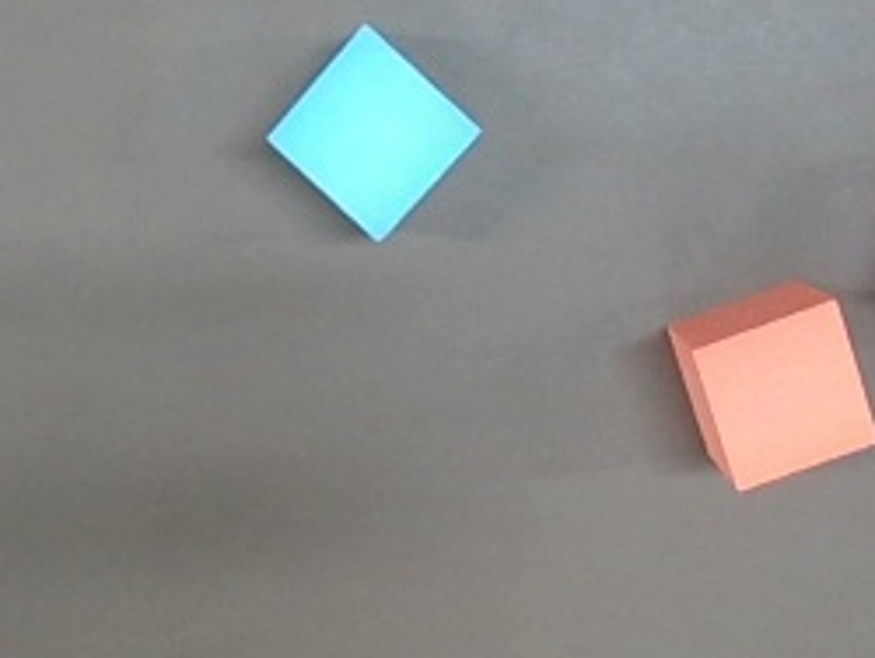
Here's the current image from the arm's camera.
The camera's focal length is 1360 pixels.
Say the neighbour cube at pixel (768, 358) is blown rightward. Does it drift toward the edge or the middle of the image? the edge
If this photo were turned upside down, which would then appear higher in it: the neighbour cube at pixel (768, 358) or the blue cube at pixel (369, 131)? the neighbour cube
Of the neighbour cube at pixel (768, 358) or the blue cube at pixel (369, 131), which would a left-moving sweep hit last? the blue cube
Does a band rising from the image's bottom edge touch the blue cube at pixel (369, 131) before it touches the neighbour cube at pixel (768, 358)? no
